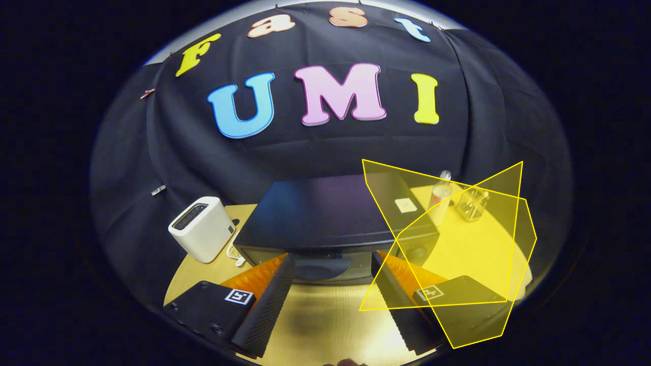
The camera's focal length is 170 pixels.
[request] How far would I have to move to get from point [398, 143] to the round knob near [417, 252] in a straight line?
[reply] 63.4 centimeters
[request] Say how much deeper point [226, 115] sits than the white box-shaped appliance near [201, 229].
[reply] 20.4 centimeters
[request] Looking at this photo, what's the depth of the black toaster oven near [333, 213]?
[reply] 27.0 centimeters
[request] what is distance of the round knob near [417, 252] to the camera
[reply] 20.6 centimeters
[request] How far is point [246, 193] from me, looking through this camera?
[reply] 75.0 centimeters
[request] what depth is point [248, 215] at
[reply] 61.1 centimeters
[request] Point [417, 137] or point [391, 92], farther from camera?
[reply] point [417, 137]
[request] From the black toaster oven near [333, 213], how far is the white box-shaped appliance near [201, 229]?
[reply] 37.8 centimeters
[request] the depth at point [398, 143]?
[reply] 70.0 centimeters
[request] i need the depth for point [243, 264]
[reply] 36.9 centimeters
